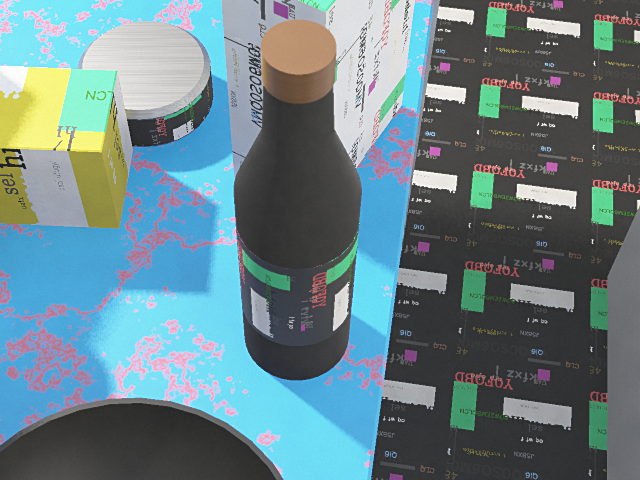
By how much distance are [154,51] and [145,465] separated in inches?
10.80

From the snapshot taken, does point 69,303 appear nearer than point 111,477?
No

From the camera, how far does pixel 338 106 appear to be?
1.956 feet

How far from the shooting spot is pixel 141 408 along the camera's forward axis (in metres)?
0.542

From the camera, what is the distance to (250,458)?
0.530m

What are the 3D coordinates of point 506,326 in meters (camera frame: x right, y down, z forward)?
(0.292, 0.136, 1.682)

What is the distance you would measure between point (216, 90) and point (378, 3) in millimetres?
173

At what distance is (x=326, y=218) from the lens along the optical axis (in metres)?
0.481

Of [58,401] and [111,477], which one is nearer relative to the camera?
[111,477]

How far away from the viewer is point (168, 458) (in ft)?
1.803

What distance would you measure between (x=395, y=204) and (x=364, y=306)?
7.7 cm

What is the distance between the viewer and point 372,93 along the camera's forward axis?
2.108 feet

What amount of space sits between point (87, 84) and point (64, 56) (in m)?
0.126

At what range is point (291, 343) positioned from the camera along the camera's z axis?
1.845 ft

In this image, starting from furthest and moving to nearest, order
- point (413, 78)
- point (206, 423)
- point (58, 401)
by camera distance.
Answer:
point (413, 78) → point (58, 401) → point (206, 423)

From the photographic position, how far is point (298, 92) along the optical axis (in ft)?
1.391

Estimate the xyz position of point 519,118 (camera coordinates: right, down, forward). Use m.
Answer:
(0.358, -0.218, 1.925)
